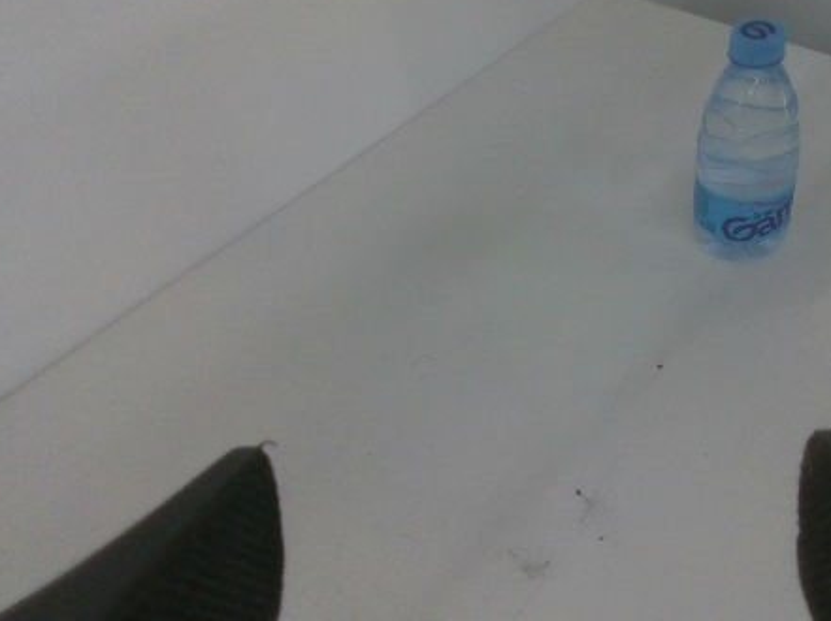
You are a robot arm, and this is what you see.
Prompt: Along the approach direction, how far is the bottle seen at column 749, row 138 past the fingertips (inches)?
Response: Ignoring sideways offset, the bottle seen at column 749, row 138 is ahead of the fingertips along the tool axis by 15.9 inches.

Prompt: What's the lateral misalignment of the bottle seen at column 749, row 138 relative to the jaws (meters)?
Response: Relative to the jaws, the side-to-side position of the bottle seen at column 749, row 138 is 0.136 meters to the right.

